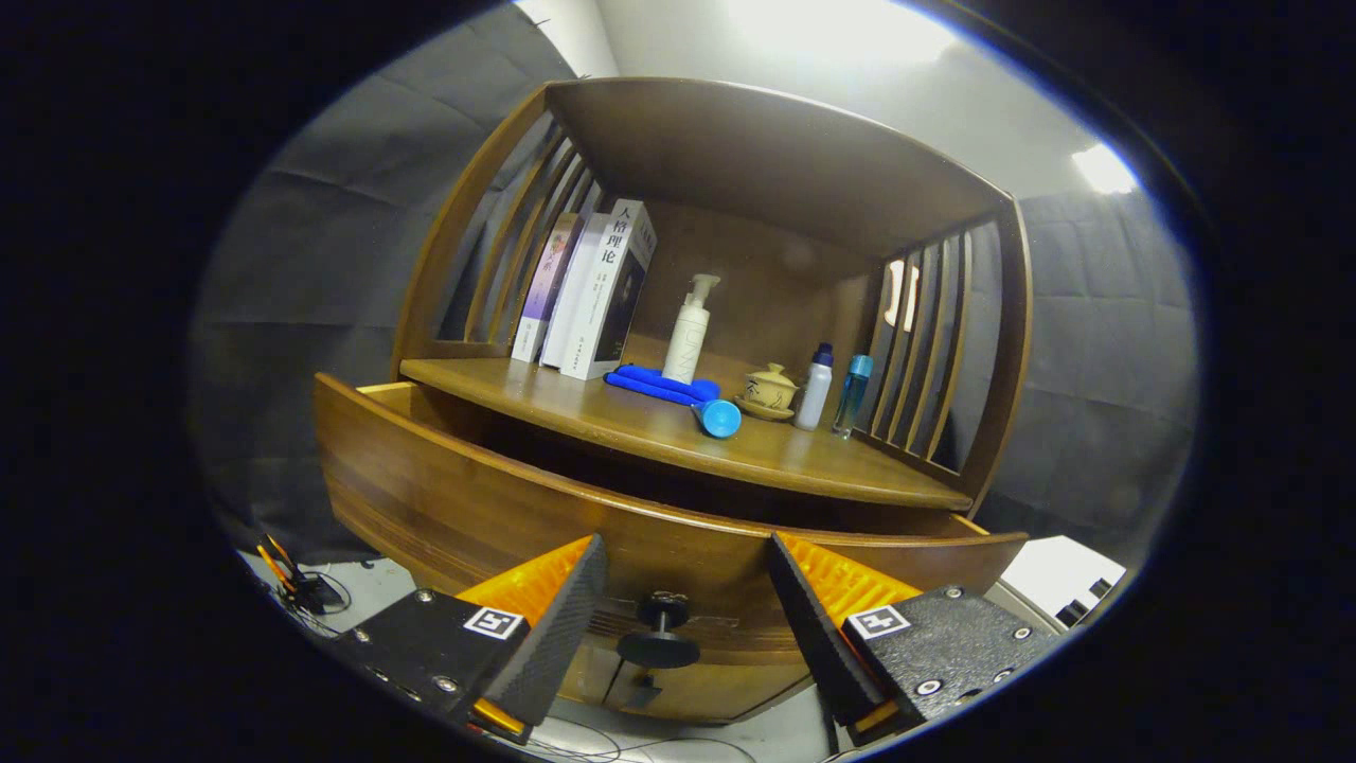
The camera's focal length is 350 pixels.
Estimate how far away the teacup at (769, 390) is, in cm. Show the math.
True size ≈ 7.2 cm
Edge pixels: (745, 384), (794, 398)
Size in pixels = √((794 - 745)² + (398 - 384)²) = 51 px
Depth = focal length × true size / size in pixels = 350 × 7.2 / 51 = 49.4 cm
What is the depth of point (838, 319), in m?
0.56
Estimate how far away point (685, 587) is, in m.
0.15
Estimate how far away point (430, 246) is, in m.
0.21
